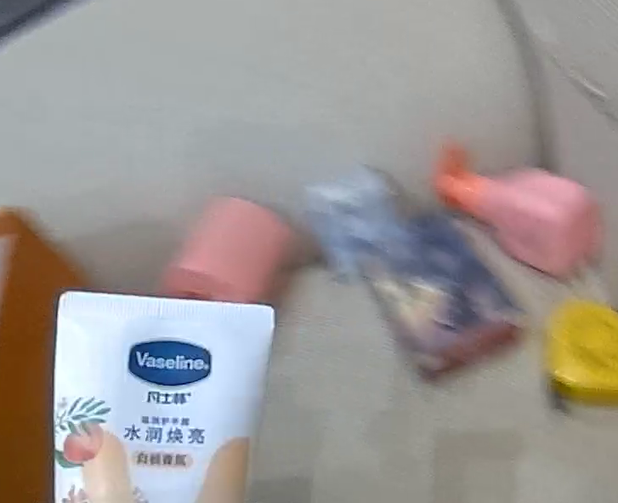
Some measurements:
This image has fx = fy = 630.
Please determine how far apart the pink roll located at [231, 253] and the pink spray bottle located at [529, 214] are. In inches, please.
6.6 in.
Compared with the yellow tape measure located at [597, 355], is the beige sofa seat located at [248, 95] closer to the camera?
No.
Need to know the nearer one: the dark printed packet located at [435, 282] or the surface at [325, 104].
The dark printed packet located at [435, 282].
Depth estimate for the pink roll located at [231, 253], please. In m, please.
0.365 m.
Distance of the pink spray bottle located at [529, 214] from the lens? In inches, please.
12.8 in.
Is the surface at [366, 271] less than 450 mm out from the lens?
Yes.
